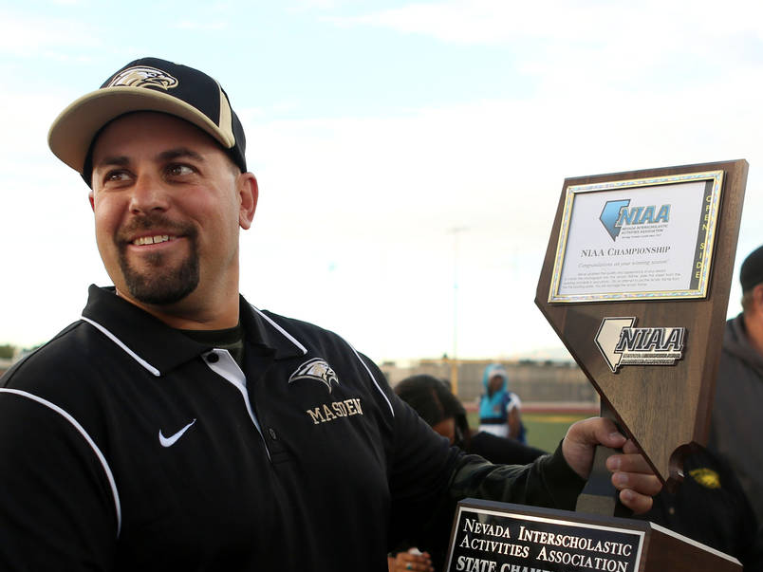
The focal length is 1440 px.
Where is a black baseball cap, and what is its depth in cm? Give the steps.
Pixel: (148, 97)
Endpoints: (52, 124), (228, 99)
Span in pixels = sqrt((228 - 52)^2 + (124 - 99)^2) = 178 px
Real span: about 21.9 cm
Depth = focal length * real span / span in pixels = 1440 * 21.9 / 178 = 177.2 cm
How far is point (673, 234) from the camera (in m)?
1.728
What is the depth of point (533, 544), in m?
1.750
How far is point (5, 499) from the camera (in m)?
1.527
